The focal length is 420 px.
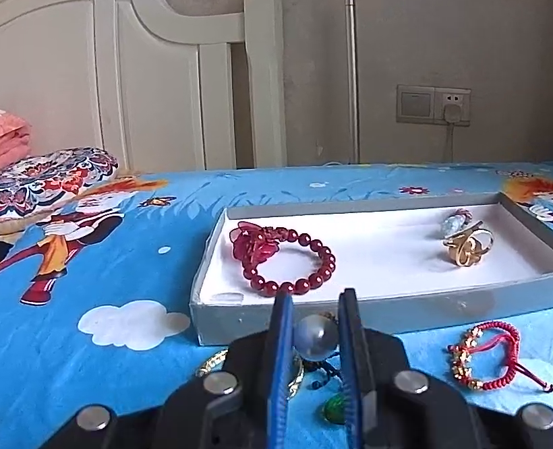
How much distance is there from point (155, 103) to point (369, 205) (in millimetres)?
788

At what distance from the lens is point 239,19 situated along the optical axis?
88.0 cm

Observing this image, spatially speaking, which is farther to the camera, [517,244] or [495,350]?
[517,244]

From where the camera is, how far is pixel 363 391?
0.07m

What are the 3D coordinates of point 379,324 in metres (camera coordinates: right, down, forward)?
(0.065, 0.065, 0.258)

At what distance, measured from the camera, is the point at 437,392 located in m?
0.07

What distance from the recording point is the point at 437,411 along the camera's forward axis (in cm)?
6.2

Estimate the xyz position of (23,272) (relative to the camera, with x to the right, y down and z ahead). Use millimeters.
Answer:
(-262, 52, 372)

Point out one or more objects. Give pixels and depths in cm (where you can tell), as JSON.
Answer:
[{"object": "silver pearl ball", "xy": [315, 336], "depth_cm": 11.8}, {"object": "red cord bracelet", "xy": [487, 357]}, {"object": "white headboard", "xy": [102, 54], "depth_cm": 100.3}, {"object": "dark red bead bracelet", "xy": [293, 261]}, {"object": "grey tray", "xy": [385, 301], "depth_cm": 24.9}]

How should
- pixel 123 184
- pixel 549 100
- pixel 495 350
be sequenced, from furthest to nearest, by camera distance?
pixel 549 100
pixel 123 184
pixel 495 350

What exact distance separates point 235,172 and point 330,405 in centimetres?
46.0

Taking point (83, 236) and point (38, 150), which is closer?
point (83, 236)

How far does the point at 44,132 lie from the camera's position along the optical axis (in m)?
1.15

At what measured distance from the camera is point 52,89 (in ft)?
3.56

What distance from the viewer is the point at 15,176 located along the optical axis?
773 millimetres

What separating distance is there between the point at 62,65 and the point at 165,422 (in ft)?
4.14

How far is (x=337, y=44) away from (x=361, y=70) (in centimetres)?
8.4

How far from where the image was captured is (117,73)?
3.322ft
